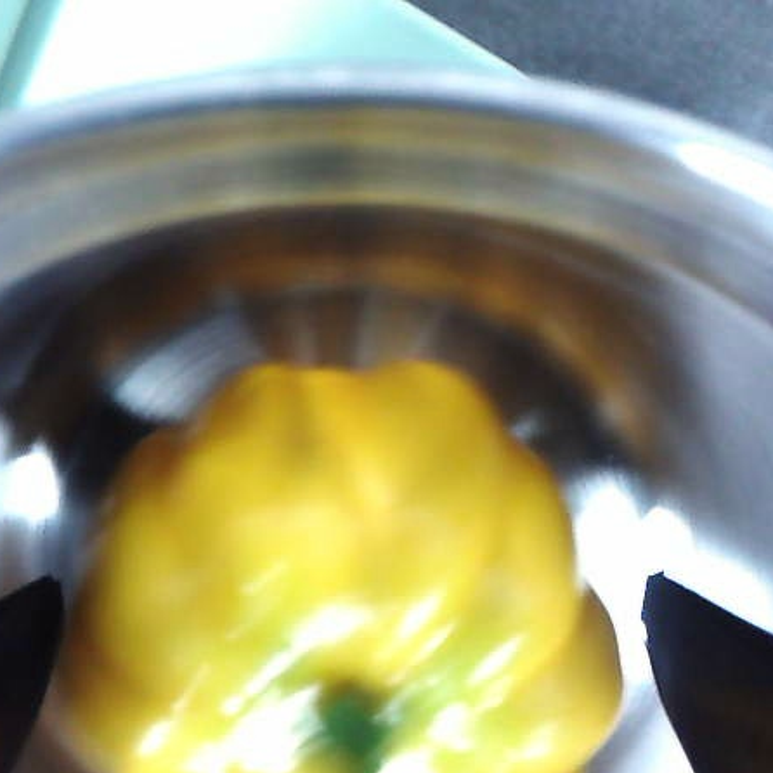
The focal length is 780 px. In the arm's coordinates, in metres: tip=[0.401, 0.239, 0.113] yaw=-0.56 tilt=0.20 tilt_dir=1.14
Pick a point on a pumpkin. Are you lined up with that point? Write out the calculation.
Pumpkin: pixel (345, 650)
Where the gripper would land: (356, 601)
Offset right in the picture ≈ -0.001 m
Offset up in the picture ≈ 0.005 m (measured parallel to the ground, though from here the point appears below the landing spot)
Picture right, in the arm's axes = (cos(yaw), sin(yaw)) = (cos(-0.56), sin(-0.56)) = (0.847, -0.531)
Picture up, in the arm's axes = (-sin(yaw), cos(yaw)) = (0.531, 0.847)
Move = offset right × picture right + offset up × picture up = -0.001 × (0.847, -0.531) + 0.005 × (0.531, 0.847) = (0.002, 0.005) m
Target = tip + move = (0.401, 0.239) + (0.002, 0.005) = (0.403, 0.244) m
Distance to move = √(0.002² + 0.005²) = 0.005 m
Lined up (within 0.02 m)? 0.005 < 0.02, so yes
